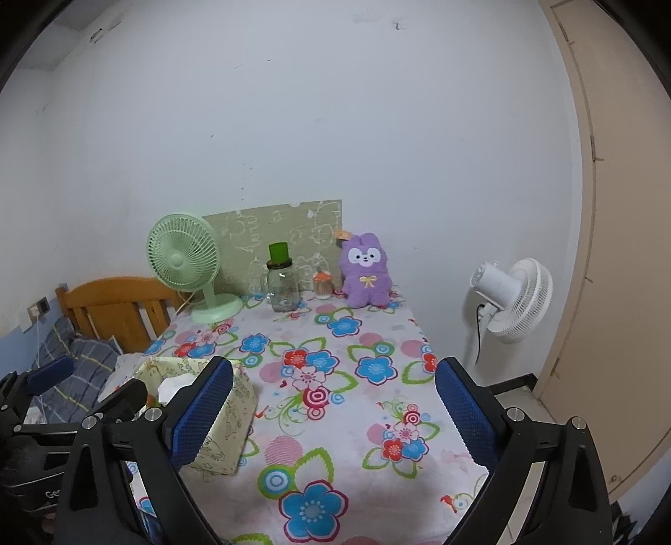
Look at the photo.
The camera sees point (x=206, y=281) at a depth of 62.0 centimeters.
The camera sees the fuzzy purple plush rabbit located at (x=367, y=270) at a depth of 69.3 centimeters.
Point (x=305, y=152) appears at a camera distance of 67.7 centimeters.
